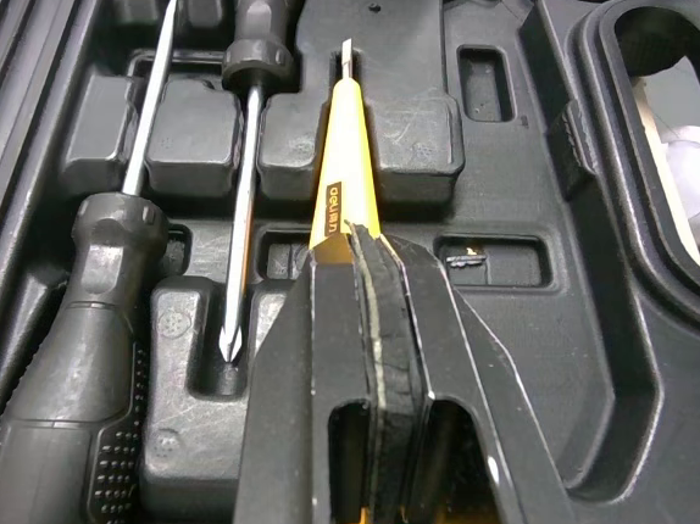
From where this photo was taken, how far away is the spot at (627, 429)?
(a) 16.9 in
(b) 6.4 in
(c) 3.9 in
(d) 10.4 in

c

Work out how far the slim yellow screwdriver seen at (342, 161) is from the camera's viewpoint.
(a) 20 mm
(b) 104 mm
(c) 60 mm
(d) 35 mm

b

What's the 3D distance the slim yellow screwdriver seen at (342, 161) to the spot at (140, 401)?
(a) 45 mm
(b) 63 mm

b

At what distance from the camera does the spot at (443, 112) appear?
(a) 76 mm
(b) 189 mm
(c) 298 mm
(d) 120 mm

d

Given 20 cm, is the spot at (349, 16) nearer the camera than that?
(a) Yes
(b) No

a

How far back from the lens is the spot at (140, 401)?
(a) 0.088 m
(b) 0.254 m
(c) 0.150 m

a

